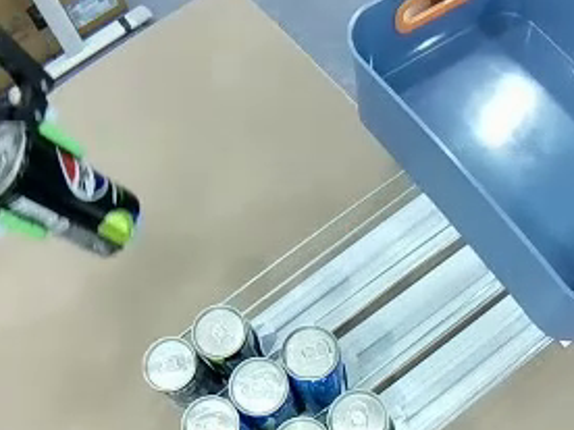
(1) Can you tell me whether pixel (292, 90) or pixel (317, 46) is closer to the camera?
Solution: pixel (292, 90)
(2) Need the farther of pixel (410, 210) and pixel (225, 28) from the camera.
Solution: pixel (225, 28)
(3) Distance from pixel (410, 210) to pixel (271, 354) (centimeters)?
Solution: 22.3cm
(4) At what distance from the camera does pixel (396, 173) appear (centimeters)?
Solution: 86.4cm
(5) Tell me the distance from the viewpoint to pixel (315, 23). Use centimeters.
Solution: 210.9cm
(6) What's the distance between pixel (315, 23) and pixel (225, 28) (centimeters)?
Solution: 115.3cm
